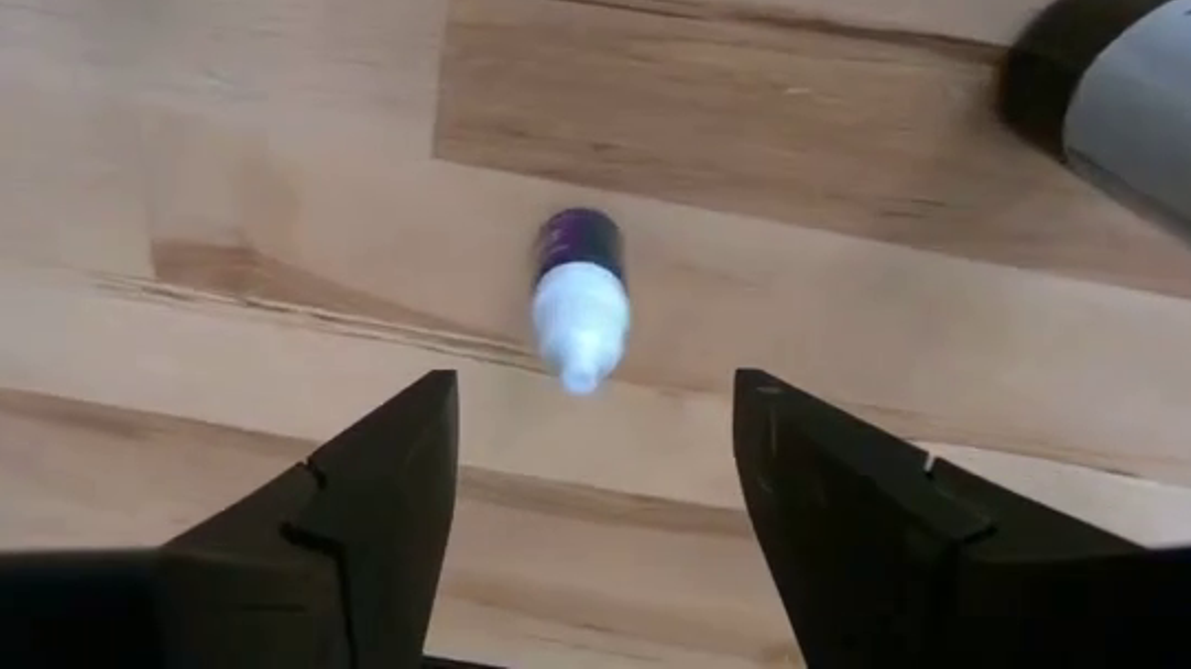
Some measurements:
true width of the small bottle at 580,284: 1.7 cm.
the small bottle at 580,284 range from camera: 12.8 cm.
